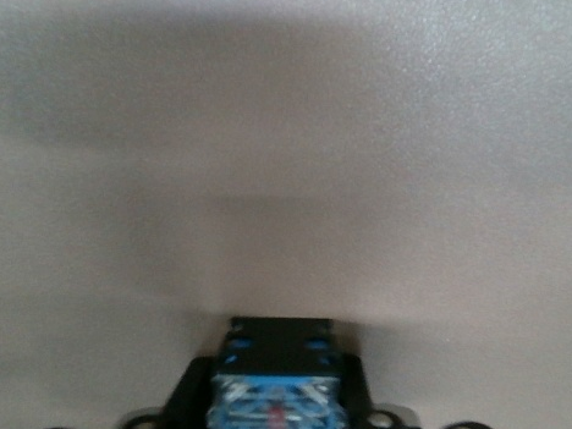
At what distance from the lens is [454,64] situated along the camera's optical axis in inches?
4.59

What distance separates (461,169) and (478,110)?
0.63 inches

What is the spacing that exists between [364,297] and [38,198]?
97 mm

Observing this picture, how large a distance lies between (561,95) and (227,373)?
11.3 cm

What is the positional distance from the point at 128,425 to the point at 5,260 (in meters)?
0.062

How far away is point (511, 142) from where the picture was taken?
0.402ft

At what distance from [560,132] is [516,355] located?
0.070m

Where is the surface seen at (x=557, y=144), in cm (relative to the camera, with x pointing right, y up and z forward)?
(7.3, 1.9, 12.2)

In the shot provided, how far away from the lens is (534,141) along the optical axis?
0.401 ft

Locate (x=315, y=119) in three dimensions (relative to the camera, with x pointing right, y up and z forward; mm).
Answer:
(8, 25, 123)

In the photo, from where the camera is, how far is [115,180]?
0.131 meters

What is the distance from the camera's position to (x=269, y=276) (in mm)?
139

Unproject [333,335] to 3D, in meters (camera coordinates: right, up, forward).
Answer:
(0.014, -0.035, 0.137)

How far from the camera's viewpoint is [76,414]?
6.26 inches

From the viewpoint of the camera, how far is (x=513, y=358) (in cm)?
14.5

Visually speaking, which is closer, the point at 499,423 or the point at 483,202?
the point at 483,202

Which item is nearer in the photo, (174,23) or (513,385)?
(174,23)

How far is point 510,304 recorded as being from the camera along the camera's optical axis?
5.47 inches

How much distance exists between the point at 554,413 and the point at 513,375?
22mm

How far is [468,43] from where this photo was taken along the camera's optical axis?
11.5cm

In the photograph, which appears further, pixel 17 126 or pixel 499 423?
pixel 499 423
